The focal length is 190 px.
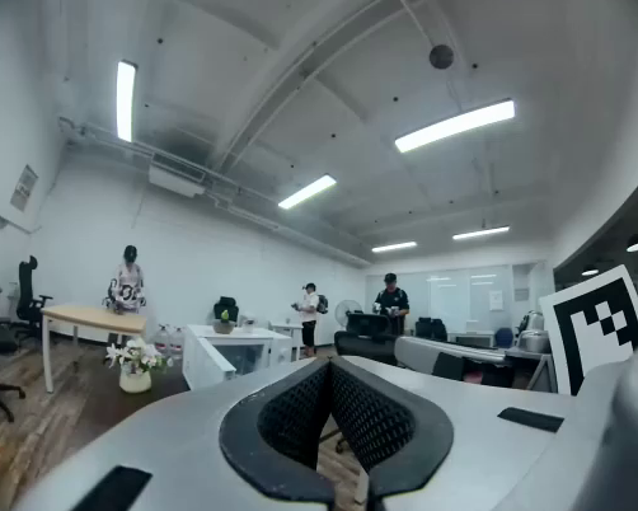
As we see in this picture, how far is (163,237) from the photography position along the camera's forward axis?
2.975 m

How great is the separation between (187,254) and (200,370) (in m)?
3.441

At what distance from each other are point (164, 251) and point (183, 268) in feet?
1.568

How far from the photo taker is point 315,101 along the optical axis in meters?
2.171

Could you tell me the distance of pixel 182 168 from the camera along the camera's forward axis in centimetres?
262.8

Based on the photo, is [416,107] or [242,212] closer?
[416,107]

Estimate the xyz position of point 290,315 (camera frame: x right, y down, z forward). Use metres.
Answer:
(-0.709, 1.489, 4.580)

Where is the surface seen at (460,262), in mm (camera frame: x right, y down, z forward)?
(3974, 166, 4666)

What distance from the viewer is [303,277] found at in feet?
16.445

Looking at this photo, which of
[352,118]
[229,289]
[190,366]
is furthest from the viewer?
[229,289]

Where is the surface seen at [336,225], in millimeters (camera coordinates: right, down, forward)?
(540, -948, 6020)

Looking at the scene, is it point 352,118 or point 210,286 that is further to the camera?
point 210,286

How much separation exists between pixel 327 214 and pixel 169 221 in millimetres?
3772

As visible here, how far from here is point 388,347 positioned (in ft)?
4.012

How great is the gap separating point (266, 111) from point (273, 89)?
21.71 inches

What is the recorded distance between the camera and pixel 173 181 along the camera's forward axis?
2736mm

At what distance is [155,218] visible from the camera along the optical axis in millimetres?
2898

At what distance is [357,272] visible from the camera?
6.697m

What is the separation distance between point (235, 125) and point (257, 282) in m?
3.059

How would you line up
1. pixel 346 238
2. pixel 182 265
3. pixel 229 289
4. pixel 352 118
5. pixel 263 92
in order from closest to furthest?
pixel 263 92 < pixel 352 118 < pixel 182 265 < pixel 229 289 < pixel 346 238

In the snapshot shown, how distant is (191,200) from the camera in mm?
3378

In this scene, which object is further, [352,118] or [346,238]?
[346,238]

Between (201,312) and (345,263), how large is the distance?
439.4cm
